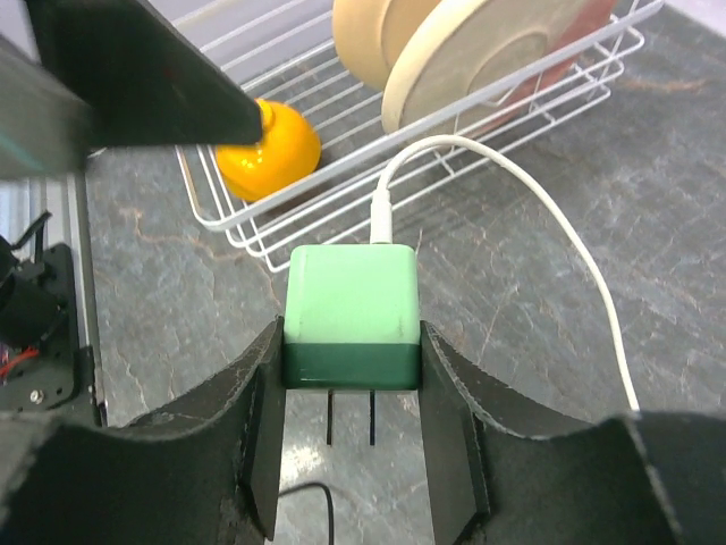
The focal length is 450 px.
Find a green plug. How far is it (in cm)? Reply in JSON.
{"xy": [352, 312], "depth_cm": 13.1}
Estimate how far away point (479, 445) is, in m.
0.070
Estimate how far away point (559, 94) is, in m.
0.452
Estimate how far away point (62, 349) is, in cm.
42.9
